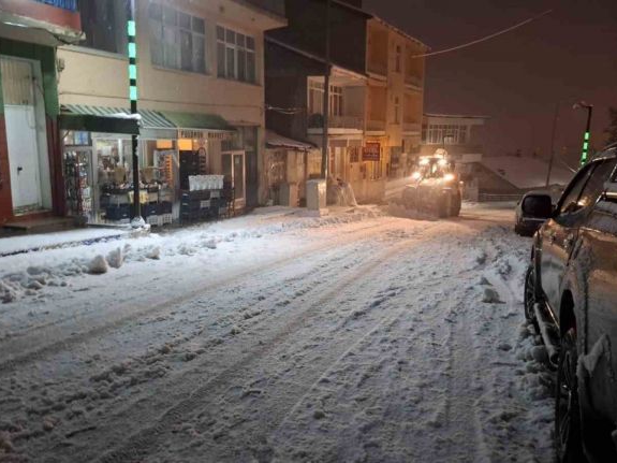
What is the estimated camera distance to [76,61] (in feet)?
46.9

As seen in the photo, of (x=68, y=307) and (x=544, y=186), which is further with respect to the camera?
(x=544, y=186)

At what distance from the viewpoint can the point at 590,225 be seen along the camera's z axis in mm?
3773

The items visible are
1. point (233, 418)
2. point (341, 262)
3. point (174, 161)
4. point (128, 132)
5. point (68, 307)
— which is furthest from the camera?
point (174, 161)

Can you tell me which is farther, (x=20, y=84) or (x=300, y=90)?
(x=300, y=90)

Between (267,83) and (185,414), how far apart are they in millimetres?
27837

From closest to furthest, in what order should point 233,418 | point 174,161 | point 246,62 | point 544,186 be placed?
point 233,418 → point 174,161 → point 246,62 → point 544,186

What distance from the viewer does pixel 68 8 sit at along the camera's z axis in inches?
473

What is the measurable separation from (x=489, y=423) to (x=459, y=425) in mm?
255

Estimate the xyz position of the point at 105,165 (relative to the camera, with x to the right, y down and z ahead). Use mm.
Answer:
(-5754, -1859, 15721)

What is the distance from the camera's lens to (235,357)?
5.73m

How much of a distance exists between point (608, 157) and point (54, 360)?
5.57 metres

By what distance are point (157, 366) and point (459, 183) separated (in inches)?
859

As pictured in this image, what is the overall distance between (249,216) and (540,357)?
1503 cm

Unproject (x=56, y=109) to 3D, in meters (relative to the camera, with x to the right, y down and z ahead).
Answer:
(-6.15, -2.99, 13.54)

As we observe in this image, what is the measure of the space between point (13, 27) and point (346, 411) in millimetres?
10569

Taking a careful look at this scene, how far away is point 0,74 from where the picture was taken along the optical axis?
39.4 ft

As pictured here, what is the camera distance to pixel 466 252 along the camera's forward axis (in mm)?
12903

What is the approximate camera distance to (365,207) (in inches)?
1016

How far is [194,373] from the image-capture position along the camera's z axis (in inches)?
209

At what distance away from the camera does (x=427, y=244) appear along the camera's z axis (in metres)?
14.3

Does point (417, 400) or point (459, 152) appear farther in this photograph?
point (459, 152)

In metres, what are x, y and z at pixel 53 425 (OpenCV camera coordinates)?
(-1.95, 1.49, 4.25)
